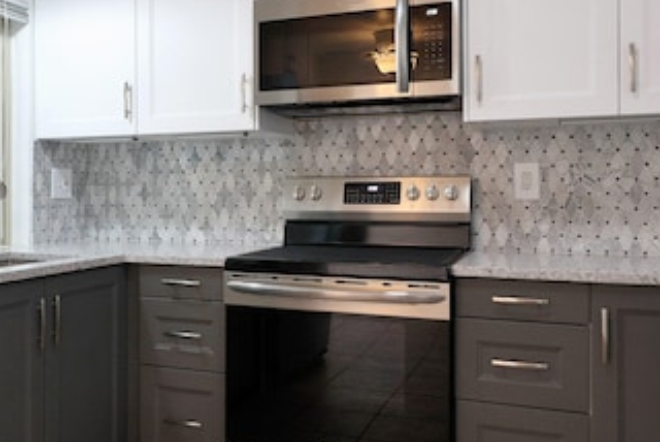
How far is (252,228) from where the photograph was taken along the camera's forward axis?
301cm

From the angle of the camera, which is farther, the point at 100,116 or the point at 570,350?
the point at 100,116

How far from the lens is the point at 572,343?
2115 mm

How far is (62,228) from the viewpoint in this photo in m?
3.15

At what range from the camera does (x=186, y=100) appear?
8.98 feet

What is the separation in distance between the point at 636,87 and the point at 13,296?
1992mm

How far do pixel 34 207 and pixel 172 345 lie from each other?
3.28 feet

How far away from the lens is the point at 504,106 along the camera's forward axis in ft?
7.80

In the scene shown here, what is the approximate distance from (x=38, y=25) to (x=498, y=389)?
7.68ft

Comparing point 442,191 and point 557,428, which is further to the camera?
point 442,191

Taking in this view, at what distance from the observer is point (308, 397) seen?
2310 mm

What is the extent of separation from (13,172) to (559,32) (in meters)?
2.24

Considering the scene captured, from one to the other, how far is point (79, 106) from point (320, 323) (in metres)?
1.44

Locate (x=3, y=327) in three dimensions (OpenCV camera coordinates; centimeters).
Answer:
(-96, 31, 200)

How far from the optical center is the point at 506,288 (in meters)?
2.16

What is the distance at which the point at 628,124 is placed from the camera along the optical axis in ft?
8.47

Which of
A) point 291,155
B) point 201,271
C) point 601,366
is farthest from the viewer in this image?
point 291,155

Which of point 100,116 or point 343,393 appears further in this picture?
point 100,116

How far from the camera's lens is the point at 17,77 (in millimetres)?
2941

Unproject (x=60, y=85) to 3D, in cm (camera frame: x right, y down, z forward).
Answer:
(-115, -58, 292)

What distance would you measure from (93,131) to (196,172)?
480mm

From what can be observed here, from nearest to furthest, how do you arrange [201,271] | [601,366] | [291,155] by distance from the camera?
[601,366]
[201,271]
[291,155]

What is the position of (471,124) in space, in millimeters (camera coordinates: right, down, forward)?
(507, -352, 2641)
